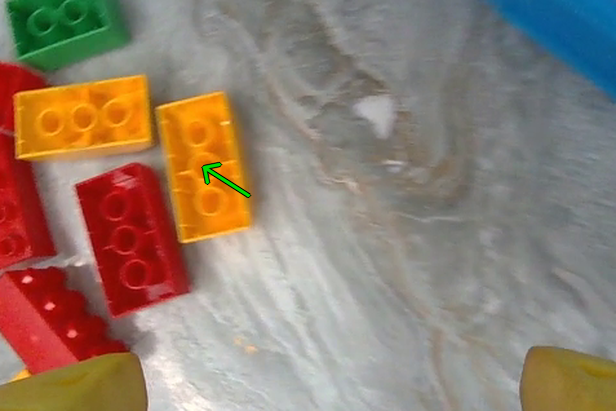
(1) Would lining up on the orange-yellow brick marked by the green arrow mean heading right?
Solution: No.
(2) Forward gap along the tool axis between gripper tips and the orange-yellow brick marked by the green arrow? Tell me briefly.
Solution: Approx. 142 mm.
